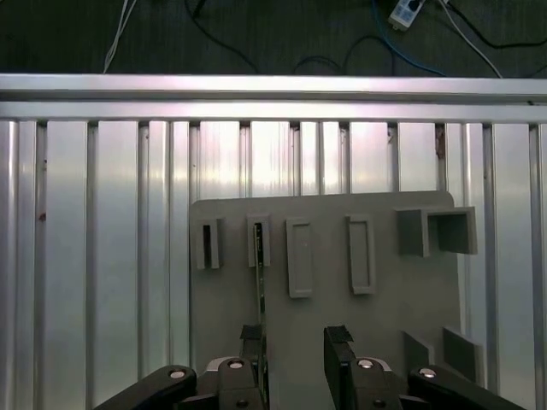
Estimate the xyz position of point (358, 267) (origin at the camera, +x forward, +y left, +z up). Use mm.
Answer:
(253, -64, -43)

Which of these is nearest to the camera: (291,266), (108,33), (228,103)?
(291,266)

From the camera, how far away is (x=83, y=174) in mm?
264

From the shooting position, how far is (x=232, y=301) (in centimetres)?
25.7

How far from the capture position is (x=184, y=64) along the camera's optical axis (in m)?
1.10

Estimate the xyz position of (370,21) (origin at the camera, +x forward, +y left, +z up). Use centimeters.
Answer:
(112.9, -33.1, 63.4)

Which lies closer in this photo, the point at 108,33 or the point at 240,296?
the point at 240,296

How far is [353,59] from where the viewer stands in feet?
3.68

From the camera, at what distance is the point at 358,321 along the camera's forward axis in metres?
0.26

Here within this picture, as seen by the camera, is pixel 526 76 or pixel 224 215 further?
pixel 526 76

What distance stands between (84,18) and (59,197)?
1.13 m

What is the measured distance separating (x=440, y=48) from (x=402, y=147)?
1103mm

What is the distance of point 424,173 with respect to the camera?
273mm

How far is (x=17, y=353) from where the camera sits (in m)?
0.26

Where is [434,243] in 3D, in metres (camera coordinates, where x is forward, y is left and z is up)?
(0.265, -0.128, -0.026)

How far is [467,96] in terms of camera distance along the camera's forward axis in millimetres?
276

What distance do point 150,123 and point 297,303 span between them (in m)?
0.18

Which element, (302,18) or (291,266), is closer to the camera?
(291,266)

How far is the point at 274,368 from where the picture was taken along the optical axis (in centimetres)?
25.6

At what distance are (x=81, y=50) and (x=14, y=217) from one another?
41.98 inches

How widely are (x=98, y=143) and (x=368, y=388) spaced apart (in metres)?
0.26

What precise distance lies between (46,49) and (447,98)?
4.158 feet

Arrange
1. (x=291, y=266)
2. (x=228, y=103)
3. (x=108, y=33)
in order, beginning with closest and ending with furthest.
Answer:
(x=291, y=266) < (x=228, y=103) < (x=108, y=33)
